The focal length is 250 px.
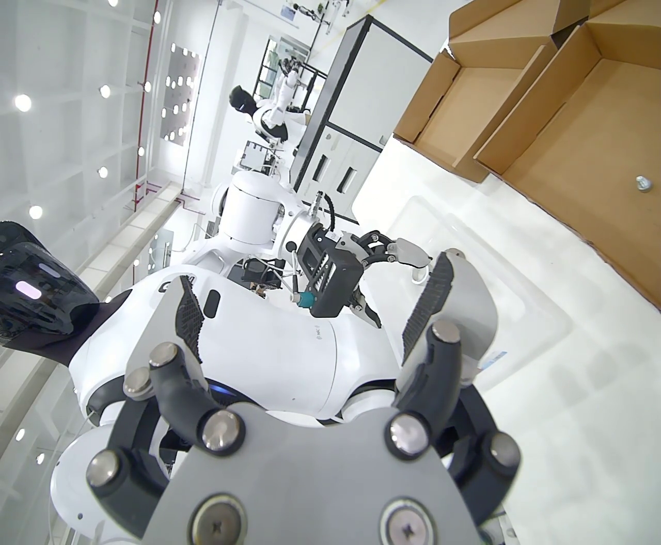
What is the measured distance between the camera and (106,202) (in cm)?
497.7

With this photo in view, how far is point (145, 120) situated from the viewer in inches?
205.91

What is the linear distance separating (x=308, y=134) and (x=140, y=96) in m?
5.955

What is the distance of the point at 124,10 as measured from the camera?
375.8 centimetres

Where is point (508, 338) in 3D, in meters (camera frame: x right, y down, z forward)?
(0.265, 0.101, 0.326)

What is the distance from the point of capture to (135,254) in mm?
5316

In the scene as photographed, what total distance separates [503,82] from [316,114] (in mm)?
794

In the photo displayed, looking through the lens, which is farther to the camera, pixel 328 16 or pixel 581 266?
pixel 328 16

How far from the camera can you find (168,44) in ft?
14.923

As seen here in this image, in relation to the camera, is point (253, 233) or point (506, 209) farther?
point (506, 209)

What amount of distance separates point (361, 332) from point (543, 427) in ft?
1.120

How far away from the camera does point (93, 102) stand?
12.939 feet

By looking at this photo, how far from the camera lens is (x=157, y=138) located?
5546 mm

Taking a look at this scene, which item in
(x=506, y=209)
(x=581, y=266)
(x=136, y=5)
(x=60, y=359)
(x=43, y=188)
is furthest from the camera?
(x=136, y=5)

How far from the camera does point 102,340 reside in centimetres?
40.1

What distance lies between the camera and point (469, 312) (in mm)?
77

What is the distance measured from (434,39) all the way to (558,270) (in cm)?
248.4

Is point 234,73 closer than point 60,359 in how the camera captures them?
No

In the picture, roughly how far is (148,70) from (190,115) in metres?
1.054

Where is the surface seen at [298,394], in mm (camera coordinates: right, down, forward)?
(-35, 246, 471)

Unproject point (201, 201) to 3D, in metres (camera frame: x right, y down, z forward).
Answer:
(-3.002, -1.643, 6.439)

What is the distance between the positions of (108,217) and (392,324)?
6.638 metres

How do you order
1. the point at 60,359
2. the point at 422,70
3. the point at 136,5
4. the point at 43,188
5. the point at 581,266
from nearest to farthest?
the point at 581,266
the point at 60,359
the point at 422,70
the point at 43,188
the point at 136,5
